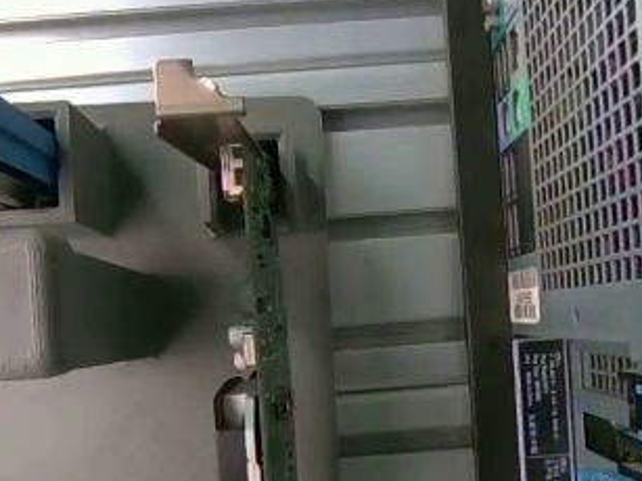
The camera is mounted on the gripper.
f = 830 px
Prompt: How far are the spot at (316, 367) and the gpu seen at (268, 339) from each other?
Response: Approx. 6.9 cm

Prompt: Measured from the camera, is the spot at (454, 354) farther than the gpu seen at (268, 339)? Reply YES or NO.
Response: YES

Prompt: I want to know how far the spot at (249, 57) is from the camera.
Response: Approx. 31.1 cm

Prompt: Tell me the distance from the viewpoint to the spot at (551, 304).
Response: Approx. 23.6 cm

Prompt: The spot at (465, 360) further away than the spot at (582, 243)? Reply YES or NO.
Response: YES

